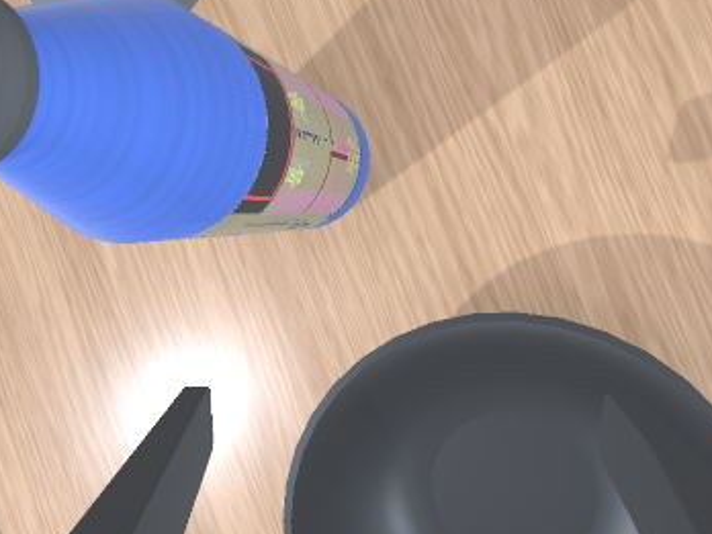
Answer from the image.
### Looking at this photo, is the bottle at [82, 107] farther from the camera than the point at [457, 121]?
no

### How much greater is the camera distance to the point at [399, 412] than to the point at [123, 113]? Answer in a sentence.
The point at [399, 412] is more remote from the camera than the point at [123, 113] by 14 centimetres.

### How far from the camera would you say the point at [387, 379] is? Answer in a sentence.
The z-distance from the camera to the point at [387, 379] is 24 centimetres.

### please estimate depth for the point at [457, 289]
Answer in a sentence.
The scene depth at the point at [457, 289] is 26 centimetres.

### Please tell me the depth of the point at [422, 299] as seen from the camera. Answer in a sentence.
The camera sees the point at [422, 299] at a depth of 26 centimetres.

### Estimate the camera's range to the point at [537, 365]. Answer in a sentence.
Measured from the camera, the point at [537, 365] is 24 centimetres away.

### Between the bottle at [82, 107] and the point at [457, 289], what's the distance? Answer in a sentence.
The distance separating the bottle at [82, 107] and the point at [457, 289] is roughly 17 centimetres.

